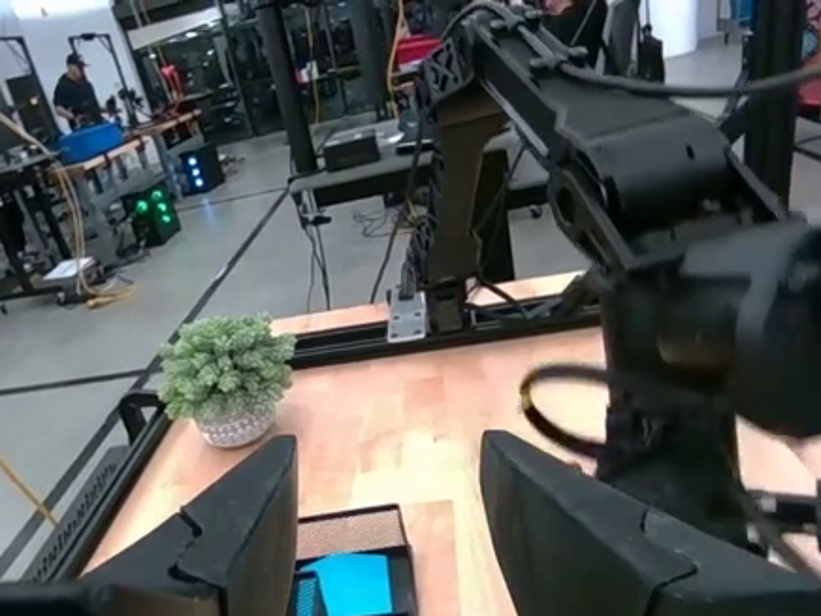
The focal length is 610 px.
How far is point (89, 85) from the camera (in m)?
5.044
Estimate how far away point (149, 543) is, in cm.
6.6
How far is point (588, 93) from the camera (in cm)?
32.6
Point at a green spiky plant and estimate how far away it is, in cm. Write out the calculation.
Position in the image: (226, 370)
Opposite edges: (162, 367), (287, 367)
Size in pixels = 287 - 162 = 125 px
Physical size: about 13.6 cm
Distance from the camera = focal length * physical size / size in pixels = 610 * 13.6 / 125 = 66.4 cm
